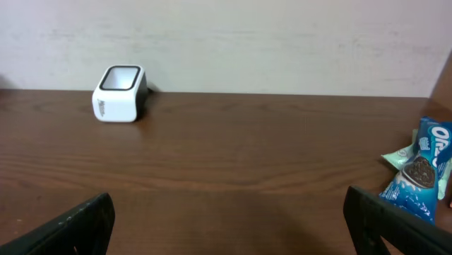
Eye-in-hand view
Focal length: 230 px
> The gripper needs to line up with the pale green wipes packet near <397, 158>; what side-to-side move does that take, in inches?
I'd say 10.5 in to the right.
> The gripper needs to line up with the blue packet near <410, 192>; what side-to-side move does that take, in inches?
I'd say 9.1 in to the right.
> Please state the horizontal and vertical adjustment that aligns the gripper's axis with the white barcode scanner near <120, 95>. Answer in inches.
Shift 8.1 in to the left and 2.3 in down.
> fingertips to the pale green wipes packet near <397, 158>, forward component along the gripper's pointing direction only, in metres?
Still 0.228 m.
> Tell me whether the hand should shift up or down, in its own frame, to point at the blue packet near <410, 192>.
In the gripper's frame, the vertical direction toward the blue packet near <410, 192> is down.
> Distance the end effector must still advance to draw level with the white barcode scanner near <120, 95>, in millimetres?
362 mm.
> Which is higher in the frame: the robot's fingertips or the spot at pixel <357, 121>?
The spot at pixel <357, 121> is higher in the frame.
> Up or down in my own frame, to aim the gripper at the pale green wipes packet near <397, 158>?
Move down.
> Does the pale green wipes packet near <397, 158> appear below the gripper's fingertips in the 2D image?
No.
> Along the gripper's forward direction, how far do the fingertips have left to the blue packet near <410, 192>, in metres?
Still 0.153 m.
